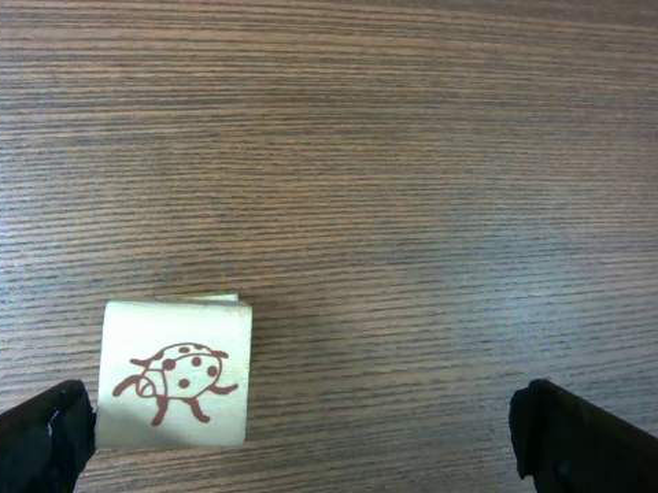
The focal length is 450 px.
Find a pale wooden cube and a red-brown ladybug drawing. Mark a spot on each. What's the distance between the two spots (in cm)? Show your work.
Pale wooden cube: at (176, 337), depth ≈ 9.3 cm
Red-brown ladybug drawing: at (181, 371), depth ≈ 9.2 cm
Offset in the image plane ≈ 0.7 cm
Depth offset = 9.3 − 9.2 = 0.1 cm
Distance = √(offset in the image plane² + depth offset²) = √(0.7² + 0.1²) = 0.7 cm
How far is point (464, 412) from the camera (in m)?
0.168
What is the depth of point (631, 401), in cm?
18.2
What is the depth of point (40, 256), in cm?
14.4
